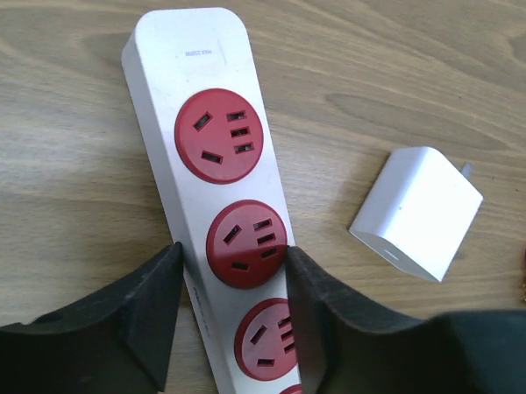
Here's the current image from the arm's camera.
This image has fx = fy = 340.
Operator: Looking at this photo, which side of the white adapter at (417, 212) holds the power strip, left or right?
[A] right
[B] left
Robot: B
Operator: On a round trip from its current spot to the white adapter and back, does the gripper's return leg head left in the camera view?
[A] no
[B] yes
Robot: B
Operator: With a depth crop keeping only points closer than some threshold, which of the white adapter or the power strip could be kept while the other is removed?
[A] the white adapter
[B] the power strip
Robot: B
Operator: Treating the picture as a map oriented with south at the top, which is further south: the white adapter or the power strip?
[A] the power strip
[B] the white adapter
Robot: A
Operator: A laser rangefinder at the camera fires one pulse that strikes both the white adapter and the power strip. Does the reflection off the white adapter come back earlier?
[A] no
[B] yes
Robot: A
